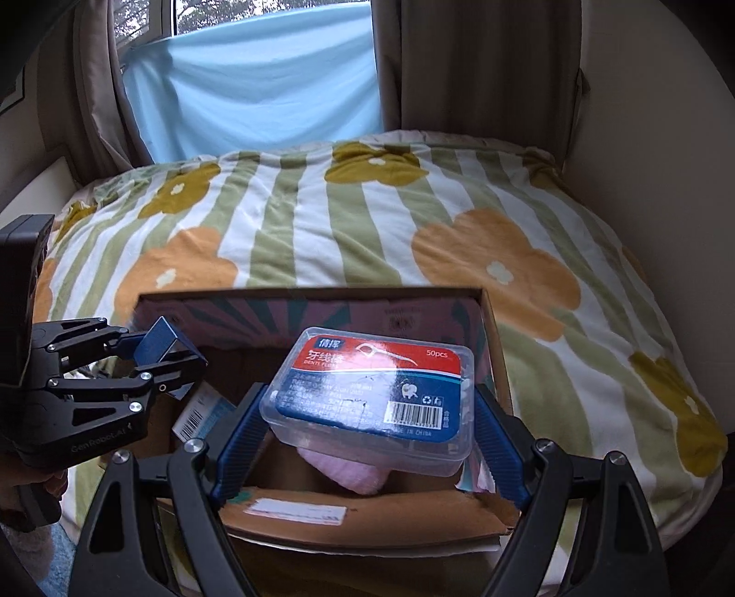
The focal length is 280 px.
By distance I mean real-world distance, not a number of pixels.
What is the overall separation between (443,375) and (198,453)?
0.088m

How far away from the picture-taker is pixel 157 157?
0.861 metres

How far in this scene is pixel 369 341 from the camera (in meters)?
0.116

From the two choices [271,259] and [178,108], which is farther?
[178,108]

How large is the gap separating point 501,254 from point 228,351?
1.390 ft

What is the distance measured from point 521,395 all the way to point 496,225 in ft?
1.093

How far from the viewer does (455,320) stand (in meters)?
0.219

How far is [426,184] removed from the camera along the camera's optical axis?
528 millimetres

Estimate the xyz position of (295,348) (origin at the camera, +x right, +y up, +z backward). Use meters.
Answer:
(-0.031, -0.015, -0.117)

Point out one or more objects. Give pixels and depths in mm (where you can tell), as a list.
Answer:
- wall [643,138]
- cardboard box [368,521]: 141 mm
- clear plastic floss-pick box [372,386]
- blue sheet [257,92]: 768 mm
- green-striped flower blanket [414,216]: 458 mm

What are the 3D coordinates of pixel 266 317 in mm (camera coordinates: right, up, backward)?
(-85, -3, -226)

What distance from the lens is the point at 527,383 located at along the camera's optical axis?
24.2cm

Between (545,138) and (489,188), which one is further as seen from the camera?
(545,138)

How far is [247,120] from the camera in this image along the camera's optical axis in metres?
0.850

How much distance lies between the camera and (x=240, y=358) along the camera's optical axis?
273 mm

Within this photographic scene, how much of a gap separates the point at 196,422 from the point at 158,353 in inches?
4.35

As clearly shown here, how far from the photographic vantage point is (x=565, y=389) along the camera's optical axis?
0.227 meters
